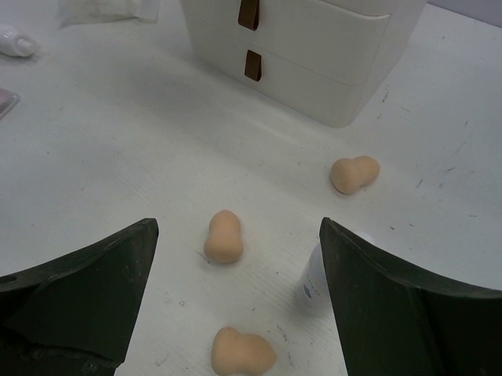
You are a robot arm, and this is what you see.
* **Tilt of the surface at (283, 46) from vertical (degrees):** 3°
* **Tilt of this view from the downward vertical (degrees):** 28°
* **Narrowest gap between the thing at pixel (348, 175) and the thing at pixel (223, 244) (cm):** 11.3 cm
